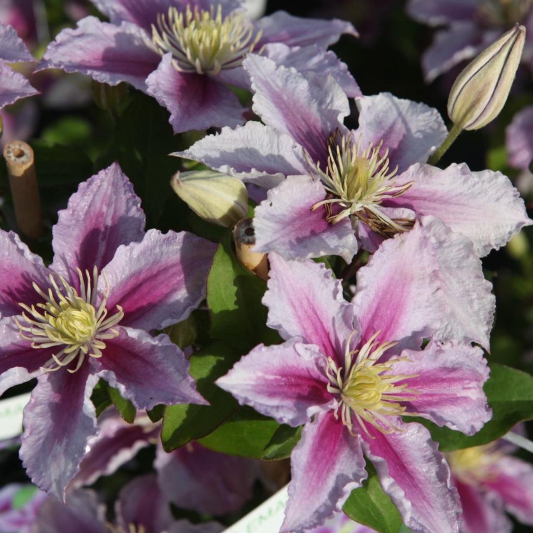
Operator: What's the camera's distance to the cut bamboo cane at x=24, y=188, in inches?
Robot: 15.9
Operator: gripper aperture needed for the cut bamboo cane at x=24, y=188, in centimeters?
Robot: 1.0
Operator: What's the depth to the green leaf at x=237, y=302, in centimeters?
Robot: 35.6
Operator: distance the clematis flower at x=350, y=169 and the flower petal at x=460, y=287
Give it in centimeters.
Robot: 5.7
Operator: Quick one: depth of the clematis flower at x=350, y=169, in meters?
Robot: 0.375
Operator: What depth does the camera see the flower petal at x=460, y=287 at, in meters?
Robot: 0.355
